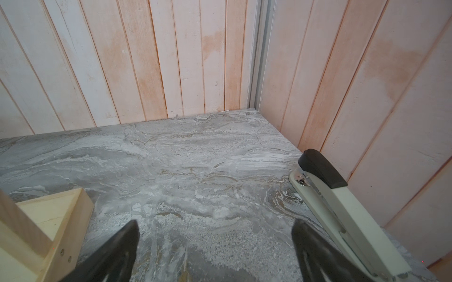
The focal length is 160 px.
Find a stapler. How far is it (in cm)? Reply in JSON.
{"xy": [365, 245], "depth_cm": 16.4}
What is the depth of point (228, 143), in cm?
36.6
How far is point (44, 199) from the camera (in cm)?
20.5
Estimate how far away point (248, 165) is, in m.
0.309
